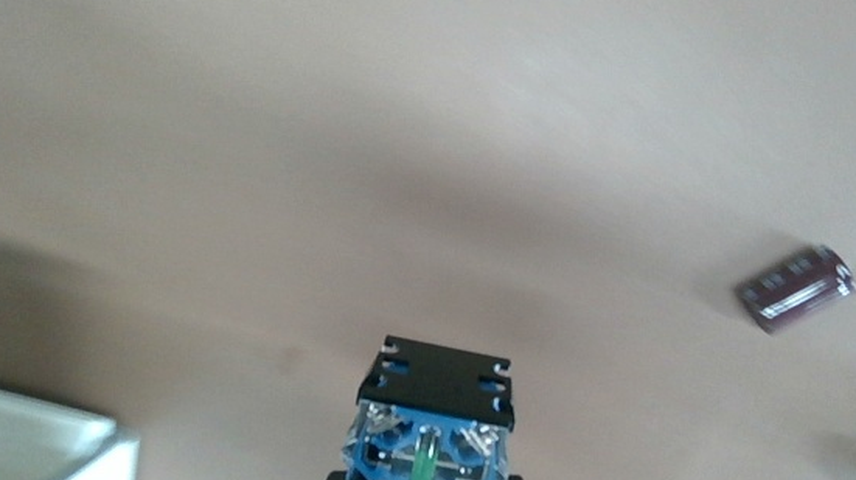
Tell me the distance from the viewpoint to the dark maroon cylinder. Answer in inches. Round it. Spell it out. Thirteen inches.
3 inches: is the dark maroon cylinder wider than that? Nope.
